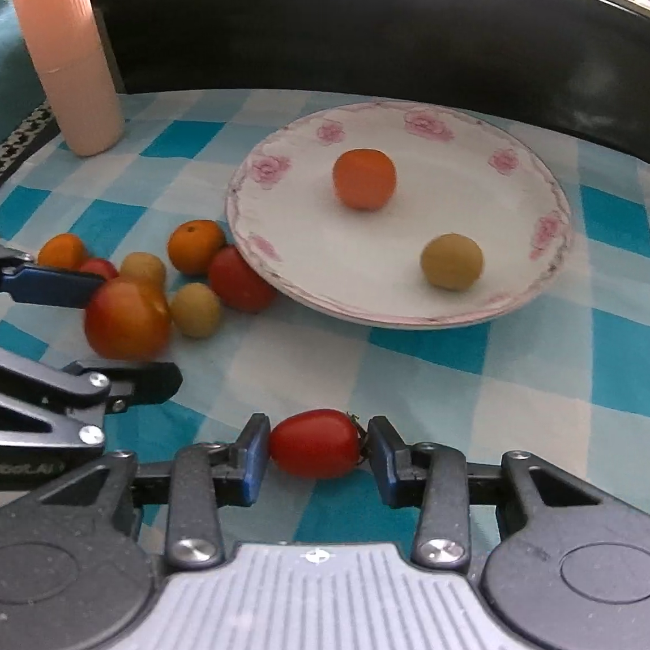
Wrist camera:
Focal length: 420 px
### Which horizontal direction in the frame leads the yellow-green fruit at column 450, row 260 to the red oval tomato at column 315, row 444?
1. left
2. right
1

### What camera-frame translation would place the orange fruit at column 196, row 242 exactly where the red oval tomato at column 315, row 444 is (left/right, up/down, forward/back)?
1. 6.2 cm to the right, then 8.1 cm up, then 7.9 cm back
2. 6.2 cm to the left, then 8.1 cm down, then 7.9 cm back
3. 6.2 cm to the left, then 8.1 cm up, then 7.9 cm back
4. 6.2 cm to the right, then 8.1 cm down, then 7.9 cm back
4

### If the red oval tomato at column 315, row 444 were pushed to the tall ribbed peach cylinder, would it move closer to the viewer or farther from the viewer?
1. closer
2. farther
2

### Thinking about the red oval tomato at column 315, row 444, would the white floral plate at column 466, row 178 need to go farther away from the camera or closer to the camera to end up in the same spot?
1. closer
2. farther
1

